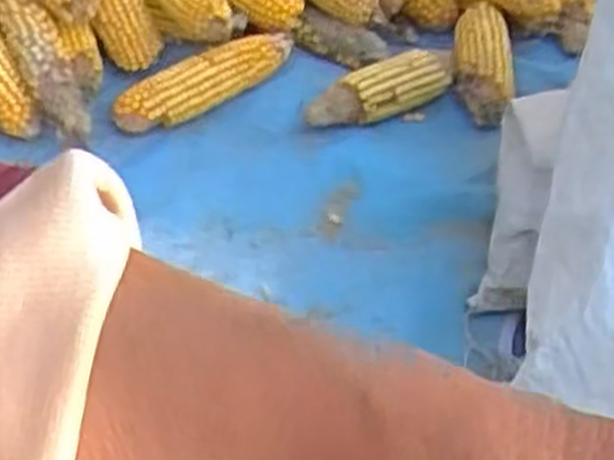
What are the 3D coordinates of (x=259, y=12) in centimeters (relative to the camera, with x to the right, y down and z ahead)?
(-4.5, -19.9, 92.4)

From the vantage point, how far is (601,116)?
621 mm

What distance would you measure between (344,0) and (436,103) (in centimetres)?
13.6

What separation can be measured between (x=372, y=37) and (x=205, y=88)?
18.7cm

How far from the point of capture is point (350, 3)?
3.105ft

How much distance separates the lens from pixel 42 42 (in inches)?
32.01

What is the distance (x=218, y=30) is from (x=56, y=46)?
13.7 cm

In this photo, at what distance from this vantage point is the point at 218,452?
0.496ft

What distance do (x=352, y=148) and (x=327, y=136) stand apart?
24 mm

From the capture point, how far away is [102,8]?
33.85 inches

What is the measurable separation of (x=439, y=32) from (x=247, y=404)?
86.6cm

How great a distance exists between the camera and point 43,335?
0.514ft

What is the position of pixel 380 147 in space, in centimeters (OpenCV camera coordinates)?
(6.4, -7.1, 86.6)

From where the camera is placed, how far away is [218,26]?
84.3 centimetres

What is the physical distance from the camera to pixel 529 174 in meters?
0.717

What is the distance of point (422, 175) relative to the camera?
0.856 meters

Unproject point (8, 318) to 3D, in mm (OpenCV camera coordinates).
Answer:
(-49, 14, 158)
